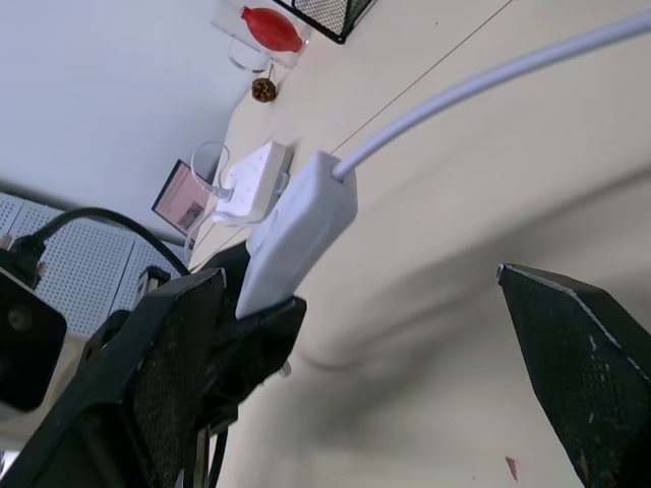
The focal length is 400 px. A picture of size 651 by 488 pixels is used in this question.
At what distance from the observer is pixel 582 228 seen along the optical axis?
138 mm

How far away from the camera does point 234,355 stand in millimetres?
118

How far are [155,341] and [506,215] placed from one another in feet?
0.49

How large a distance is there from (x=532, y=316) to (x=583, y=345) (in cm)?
1.7

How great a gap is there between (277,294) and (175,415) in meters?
0.05

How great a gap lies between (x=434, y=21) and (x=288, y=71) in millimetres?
332

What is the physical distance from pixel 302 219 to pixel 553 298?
0.06 meters

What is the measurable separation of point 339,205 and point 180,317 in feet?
0.15

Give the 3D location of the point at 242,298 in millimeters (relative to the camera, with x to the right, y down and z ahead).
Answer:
(-24, 16, 121)

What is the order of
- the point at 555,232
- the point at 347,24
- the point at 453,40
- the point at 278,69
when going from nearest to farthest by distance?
1. the point at 555,232
2. the point at 453,40
3. the point at 347,24
4. the point at 278,69

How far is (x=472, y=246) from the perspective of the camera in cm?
17.7

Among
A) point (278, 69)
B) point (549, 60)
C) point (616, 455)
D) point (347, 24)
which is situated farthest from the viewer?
point (278, 69)

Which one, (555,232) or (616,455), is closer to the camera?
(616,455)

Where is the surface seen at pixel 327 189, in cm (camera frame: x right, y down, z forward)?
(0.1, -1.4, 9.8)

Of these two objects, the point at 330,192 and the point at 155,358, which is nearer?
the point at 155,358

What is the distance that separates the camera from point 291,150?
44.8cm

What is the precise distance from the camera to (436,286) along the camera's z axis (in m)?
0.19

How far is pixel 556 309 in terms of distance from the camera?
0.08 m

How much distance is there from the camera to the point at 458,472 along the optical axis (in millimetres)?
144

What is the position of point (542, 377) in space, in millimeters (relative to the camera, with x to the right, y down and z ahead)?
(46, 27, 82)

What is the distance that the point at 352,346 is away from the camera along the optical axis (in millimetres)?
226

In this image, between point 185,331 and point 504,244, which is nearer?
point 185,331

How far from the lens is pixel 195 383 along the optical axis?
81 millimetres
